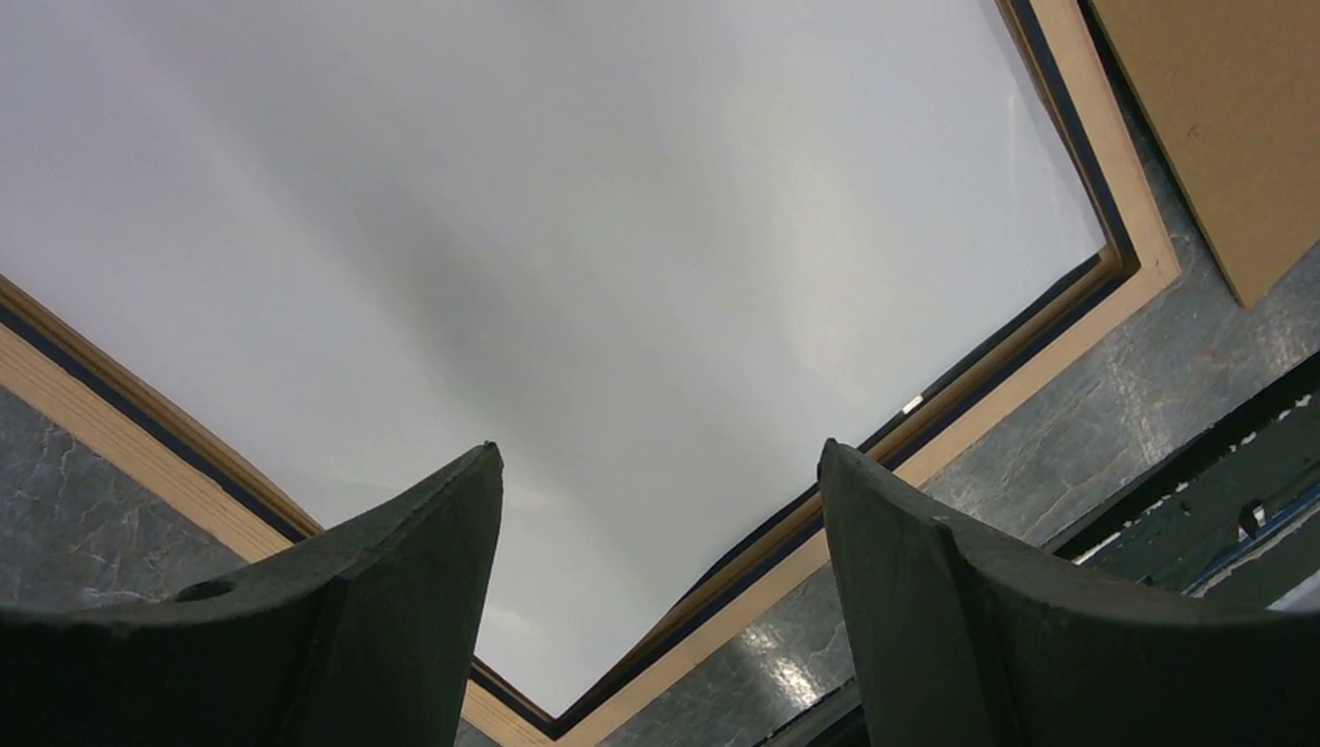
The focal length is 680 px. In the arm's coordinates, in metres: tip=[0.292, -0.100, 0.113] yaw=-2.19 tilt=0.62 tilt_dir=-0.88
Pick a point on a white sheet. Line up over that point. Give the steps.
White sheet: at (620, 234)
Going straight down, the gripper lands at: (611, 347)
Offset right in the picture: about 0.003 m
Offset up in the picture: about 0.040 m
Picture right, in the arm's axes = (cos(yaw), sin(yaw)) = (cos(-2.19), sin(-2.19)) = (-0.580, -0.814)
Picture up, in the arm's axes = (-sin(yaw), cos(yaw)) = (0.814, -0.580)
Move = offset right * picture right + offset up * picture up = 0.003 * (-0.580, -0.814) + 0.040 * (0.814, -0.580) = (0.031, -0.026) m
Target = tip + move = (0.292, -0.100) + (0.031, -0.026) = (0.323, -0.126) m
Length of the move = sqrt(0.031^2 + (-0.026)^2) = 0.040 m
Already lined up (within 0.02 m)? 0.040 >= 0.02, so no
